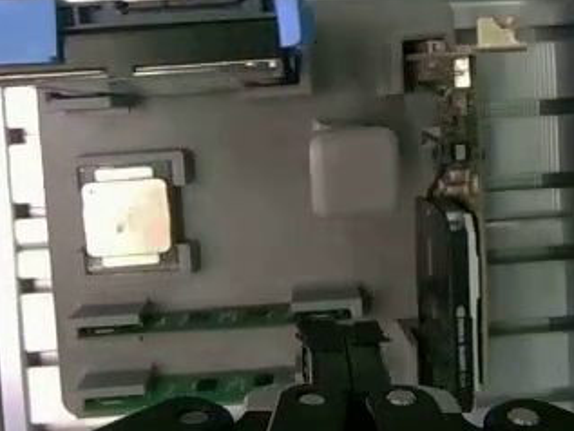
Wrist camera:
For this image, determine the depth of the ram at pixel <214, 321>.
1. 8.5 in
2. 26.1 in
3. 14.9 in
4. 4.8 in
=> 3. 14.9 in
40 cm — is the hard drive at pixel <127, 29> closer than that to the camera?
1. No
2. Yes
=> 2. Yes
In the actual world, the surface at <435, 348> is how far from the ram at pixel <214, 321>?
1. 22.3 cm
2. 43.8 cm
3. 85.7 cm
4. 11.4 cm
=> 4. 11.4 cm
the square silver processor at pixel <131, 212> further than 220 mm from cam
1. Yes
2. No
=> 1. Yes
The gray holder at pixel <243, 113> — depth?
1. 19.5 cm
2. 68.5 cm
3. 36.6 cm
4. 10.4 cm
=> 3. 36.6 cm
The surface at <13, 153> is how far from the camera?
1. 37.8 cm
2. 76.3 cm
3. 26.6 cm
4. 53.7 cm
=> 1. 37.8 cm
